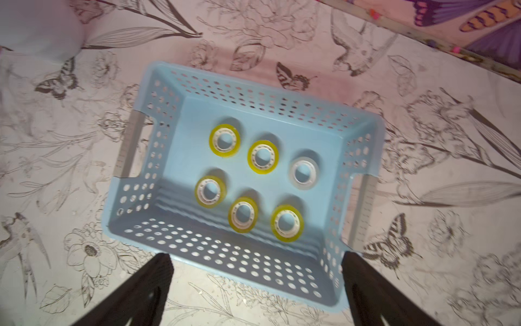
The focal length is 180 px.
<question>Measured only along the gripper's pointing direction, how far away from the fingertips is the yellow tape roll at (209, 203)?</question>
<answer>16.2 cm</answer>
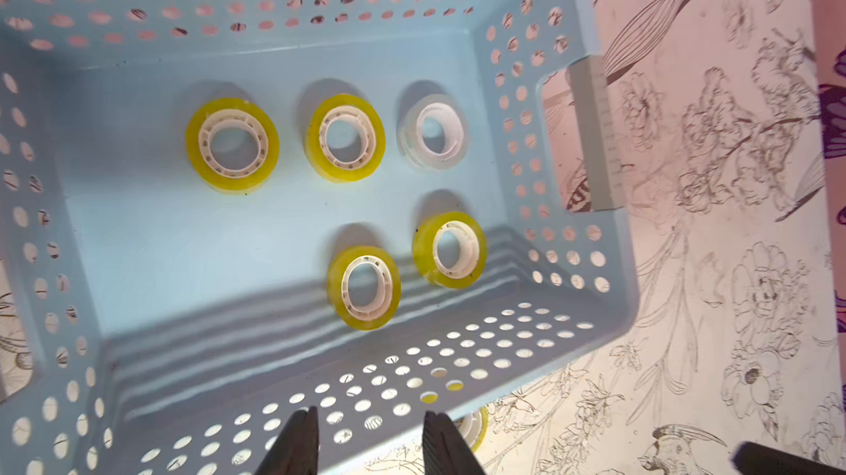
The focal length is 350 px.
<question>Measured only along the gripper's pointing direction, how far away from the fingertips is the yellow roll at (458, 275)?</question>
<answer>13.4 cm</answer>
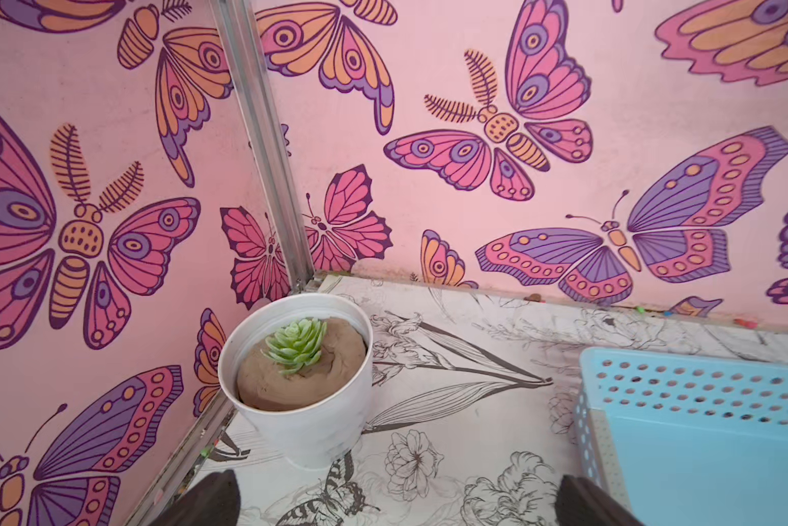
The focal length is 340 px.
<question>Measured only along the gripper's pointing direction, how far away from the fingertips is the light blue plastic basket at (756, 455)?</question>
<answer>15.5 cm</answer>
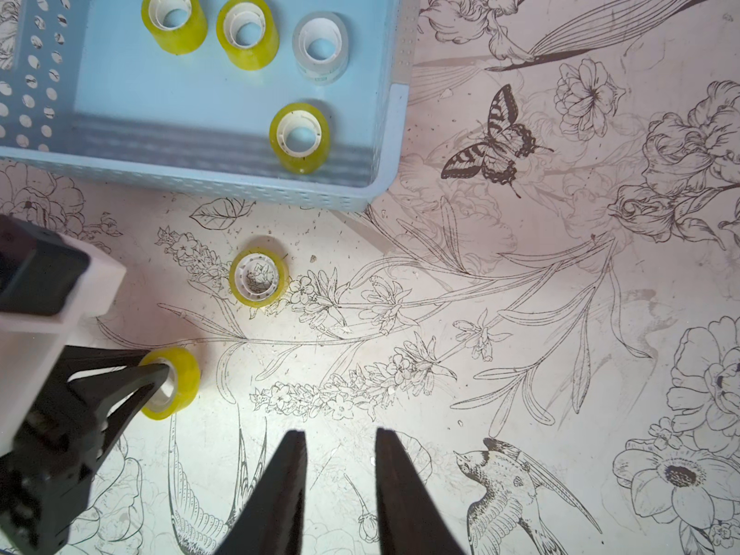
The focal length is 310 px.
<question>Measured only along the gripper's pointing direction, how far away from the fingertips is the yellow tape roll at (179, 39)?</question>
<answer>25.4 cm</answer>
